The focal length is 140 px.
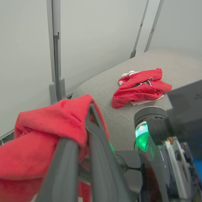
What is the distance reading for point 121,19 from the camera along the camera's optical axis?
3.498ft

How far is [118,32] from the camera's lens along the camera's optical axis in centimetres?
111.6

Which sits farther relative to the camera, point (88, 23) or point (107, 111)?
point (88, 23)

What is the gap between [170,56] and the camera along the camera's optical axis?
3.156 ft

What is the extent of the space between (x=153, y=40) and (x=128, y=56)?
11.46 inches

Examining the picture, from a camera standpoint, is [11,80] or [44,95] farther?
[44,95]

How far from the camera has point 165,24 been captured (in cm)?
129.0

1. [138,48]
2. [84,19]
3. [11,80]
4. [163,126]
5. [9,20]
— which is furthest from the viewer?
[138,48]

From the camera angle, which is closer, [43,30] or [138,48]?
[43,30]

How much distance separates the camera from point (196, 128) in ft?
0.219

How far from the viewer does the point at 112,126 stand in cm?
48.4

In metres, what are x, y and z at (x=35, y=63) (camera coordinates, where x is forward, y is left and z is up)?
(0.610, 0.307, 0.176)

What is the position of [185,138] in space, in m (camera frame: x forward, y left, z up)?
(0.073, -0.042, -0.019)

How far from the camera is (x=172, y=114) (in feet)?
0.256

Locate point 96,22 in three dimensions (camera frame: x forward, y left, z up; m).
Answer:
(0.842, 0.028, 0.496)

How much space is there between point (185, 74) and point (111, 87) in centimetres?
42.1

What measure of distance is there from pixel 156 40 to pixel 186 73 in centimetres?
80.8

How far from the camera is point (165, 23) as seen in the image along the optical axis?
4.207 feet

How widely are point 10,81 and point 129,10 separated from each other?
1063 mm

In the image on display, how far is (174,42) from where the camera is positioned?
130.1cm

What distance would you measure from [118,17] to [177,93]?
1.133m

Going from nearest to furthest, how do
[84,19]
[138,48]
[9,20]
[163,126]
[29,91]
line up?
1. [163,126]
2. [9,20]
3. [29,91]
4. [84,19]
5. [138,48]

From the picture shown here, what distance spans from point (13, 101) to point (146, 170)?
2.132 ft
